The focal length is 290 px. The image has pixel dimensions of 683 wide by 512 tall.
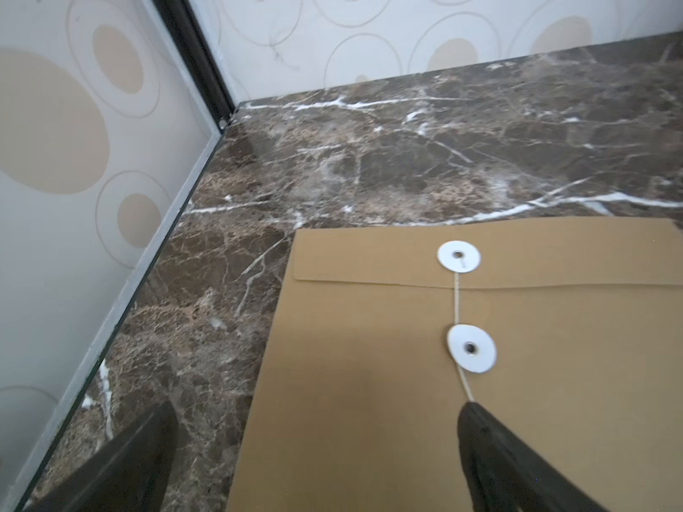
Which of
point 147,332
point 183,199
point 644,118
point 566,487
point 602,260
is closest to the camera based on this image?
point 566,487

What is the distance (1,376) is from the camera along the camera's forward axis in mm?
185

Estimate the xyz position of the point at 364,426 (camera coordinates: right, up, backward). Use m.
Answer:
(0.011, -0.082, -0.149)

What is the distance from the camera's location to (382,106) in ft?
1.060

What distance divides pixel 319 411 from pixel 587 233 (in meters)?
0.192

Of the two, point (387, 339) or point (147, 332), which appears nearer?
point (387, 339)

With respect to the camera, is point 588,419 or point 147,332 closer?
point 588,419

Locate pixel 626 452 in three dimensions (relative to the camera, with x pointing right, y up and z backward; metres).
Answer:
(0.119, -0.077, -0.132)

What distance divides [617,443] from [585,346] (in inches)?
1.57

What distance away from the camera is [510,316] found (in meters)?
0.170

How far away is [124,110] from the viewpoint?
0.289 metres

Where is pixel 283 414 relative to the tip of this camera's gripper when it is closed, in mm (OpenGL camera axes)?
(-24, -32, -62)

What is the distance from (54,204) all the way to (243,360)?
0.705 ft

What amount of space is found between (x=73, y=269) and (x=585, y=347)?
37.5cm

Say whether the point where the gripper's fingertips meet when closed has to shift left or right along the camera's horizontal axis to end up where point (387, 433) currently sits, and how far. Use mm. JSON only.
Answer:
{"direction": "right", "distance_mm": 32}

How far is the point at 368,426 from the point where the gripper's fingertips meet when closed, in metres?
0.066

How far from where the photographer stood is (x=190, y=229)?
0.263 metres

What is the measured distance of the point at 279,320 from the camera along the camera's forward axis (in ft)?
0.616

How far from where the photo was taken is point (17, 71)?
0.199 metres

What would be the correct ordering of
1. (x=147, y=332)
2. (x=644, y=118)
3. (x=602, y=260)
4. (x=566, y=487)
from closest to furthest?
1. (x=566, y=487)
2. (x=602, y=260)
3. (x=147, y=332)
4. (x=644, y=118)

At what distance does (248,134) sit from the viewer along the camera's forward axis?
341 millimetres

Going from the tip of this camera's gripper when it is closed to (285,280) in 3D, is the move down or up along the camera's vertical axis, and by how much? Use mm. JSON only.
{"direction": "up", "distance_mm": 34}

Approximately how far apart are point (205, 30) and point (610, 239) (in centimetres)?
47.5

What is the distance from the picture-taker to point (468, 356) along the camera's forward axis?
0.160 meters

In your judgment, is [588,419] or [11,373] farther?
[11,373]

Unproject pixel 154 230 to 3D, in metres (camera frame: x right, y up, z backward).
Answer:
(-0.227, 0.029, -0.325)

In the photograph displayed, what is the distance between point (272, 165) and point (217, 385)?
20.7 centimetres
